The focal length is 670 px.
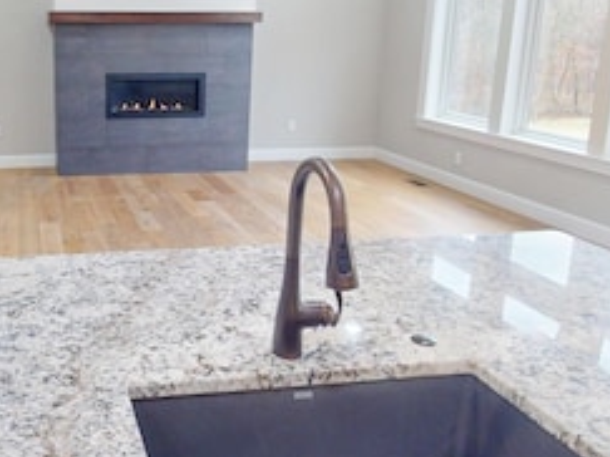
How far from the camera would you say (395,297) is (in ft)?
4.70

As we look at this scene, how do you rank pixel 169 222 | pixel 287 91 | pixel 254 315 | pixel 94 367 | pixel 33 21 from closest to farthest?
pixel 94 367, pixel 254 315, pixel 169 222, pixel 33 21, pixel 287 91

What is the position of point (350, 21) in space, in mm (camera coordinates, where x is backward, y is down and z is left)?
(-6617, -2004, -376)

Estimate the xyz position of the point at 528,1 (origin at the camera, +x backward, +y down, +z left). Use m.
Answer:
(-5.29, -1.66, -1.51)

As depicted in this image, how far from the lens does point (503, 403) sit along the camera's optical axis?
1.20m

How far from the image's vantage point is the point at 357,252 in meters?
1.67

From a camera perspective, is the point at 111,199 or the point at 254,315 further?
the point at 111,199

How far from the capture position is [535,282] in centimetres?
159

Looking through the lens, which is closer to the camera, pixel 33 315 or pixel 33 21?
pixel 33 315

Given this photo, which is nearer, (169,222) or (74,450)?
(74,450)

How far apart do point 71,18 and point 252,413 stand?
485cm

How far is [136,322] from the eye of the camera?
1.19 metres

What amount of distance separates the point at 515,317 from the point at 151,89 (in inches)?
192

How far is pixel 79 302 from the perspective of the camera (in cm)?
124

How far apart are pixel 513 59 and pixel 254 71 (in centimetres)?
219

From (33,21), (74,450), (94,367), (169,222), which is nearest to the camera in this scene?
(74,450)

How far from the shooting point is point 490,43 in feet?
18.9

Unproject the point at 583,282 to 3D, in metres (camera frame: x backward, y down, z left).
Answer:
(-1.62, 0.10, -0.54)

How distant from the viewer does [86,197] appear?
494cm

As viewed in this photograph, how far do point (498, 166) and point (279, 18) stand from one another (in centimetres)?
233

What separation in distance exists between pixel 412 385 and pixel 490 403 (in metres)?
0.12

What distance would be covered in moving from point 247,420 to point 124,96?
4.98 metres

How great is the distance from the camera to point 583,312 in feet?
4.76
